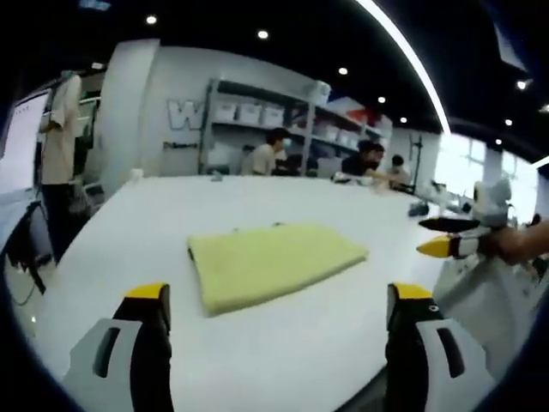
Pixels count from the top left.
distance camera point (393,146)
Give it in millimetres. approx. 4582 millimetres
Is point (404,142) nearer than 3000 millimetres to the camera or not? no
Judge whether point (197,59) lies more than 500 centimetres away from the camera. no
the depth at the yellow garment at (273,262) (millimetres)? approx. 337 millimetres
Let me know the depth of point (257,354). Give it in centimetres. approx. 15.6 centimetres
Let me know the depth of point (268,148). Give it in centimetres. approx. 179.1 centimetres
